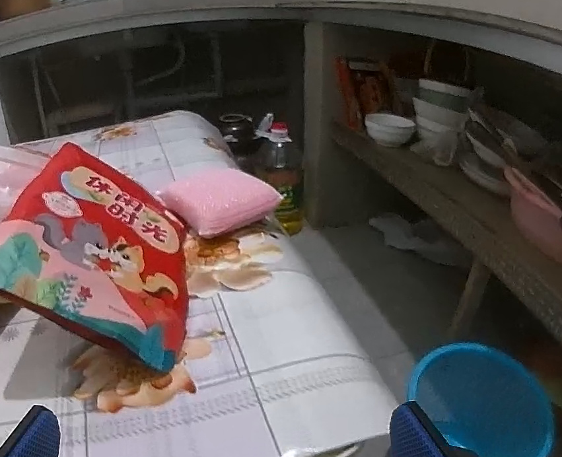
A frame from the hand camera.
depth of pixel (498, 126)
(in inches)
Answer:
The depth is 30.5 inches.
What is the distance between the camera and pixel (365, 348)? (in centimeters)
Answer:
It's 88.2 centimeters away.
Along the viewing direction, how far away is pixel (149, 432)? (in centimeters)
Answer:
Around 18.9 centimeters.
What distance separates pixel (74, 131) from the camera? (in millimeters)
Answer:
1554 millimeters.
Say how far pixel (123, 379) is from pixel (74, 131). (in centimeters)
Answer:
Just about 163.1 centimeters.
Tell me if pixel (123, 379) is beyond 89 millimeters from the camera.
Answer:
yes
